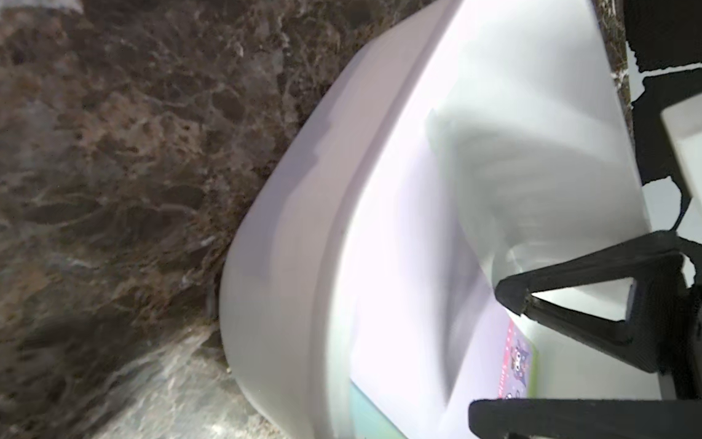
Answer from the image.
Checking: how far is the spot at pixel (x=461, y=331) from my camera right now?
0.204 m
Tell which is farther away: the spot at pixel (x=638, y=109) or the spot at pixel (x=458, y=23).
the spot at pixel (x=638, y=109)
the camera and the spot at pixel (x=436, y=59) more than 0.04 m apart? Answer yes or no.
yes
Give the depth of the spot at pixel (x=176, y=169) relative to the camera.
0.114 m
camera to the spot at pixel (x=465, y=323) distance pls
0.208 m
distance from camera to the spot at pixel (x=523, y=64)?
0.164 m
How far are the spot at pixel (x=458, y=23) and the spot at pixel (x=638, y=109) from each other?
0.525 m
